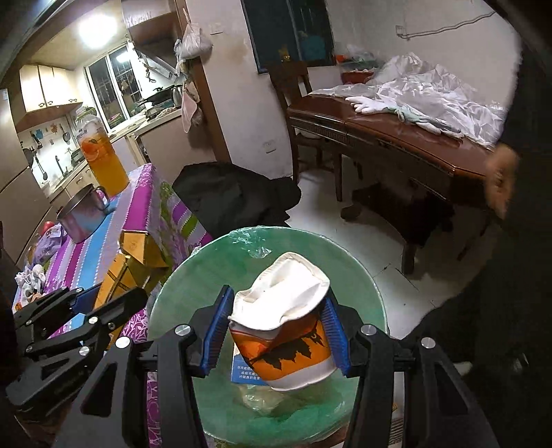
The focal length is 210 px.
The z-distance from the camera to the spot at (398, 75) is 89.8 centimeters.
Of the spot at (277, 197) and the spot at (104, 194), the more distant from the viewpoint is the spot at (277, 197).
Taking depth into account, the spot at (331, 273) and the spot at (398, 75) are 145.7 centimeters apart.
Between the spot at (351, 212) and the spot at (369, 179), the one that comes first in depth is the spot at (351, 212).
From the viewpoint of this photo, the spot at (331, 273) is 24.0 centimeters away.
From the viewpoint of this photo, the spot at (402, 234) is 87.8 centimeters away.
